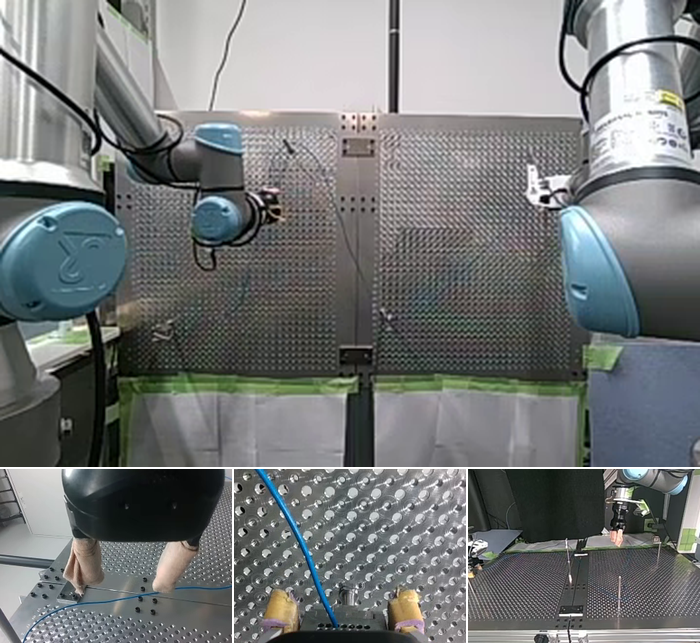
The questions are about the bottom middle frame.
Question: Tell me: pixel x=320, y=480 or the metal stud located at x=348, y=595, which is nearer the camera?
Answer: pixel x=320, y=480

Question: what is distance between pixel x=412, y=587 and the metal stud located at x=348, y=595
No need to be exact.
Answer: 64mm

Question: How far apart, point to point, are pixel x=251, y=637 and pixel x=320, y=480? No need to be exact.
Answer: 187mm

